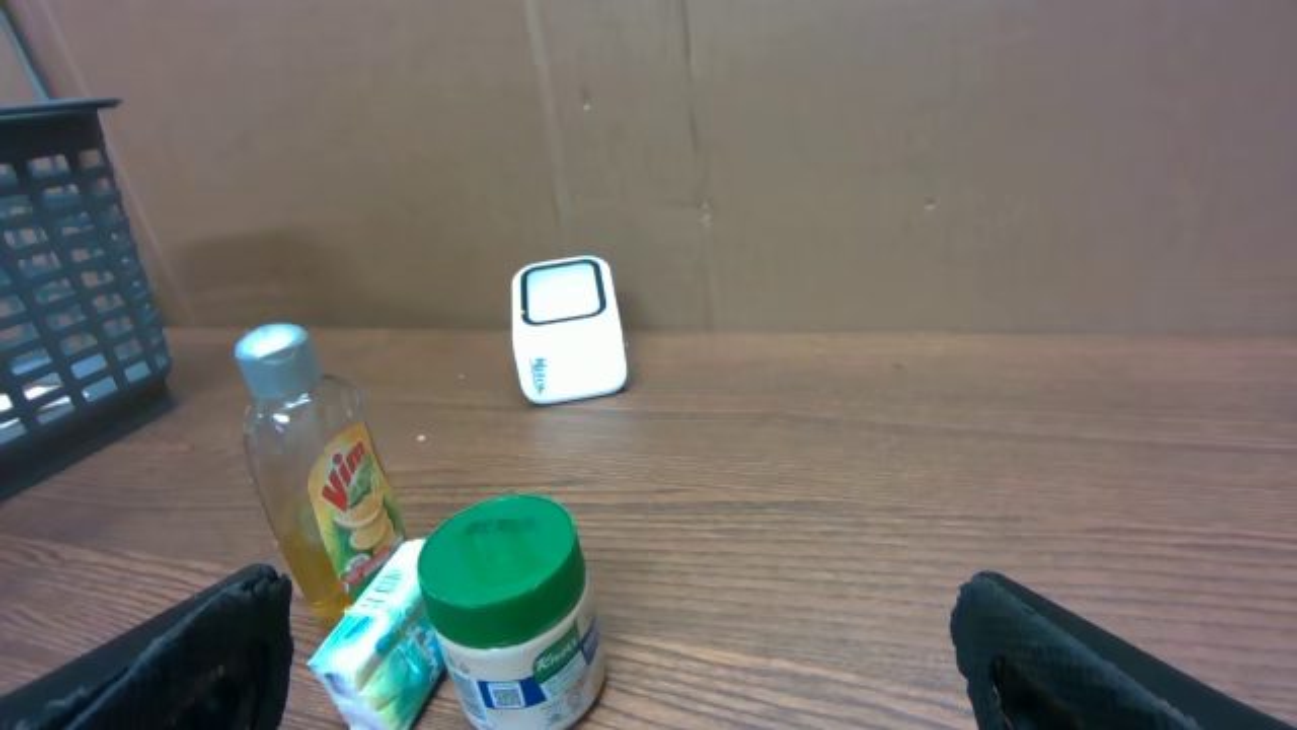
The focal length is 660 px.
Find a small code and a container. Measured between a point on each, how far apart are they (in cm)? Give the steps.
Small code: pixel (507, 696), depth ≈ 25.8 cm
Container: pixel (501, 560), depth ≈ 26.0 cm
Difference across the image ≈ 5.4 cm
Depth difference = 26.0 − 25.8 = 0.2 cm
Total distance = √(difference across the image² + depth difference²) = √(5.4² + 0.2²) = 5.4 cm
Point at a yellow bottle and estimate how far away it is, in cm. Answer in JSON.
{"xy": [313, 457], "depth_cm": 29.5}
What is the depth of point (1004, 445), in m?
0.425
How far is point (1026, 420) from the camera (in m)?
0.445
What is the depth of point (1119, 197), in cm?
49.8
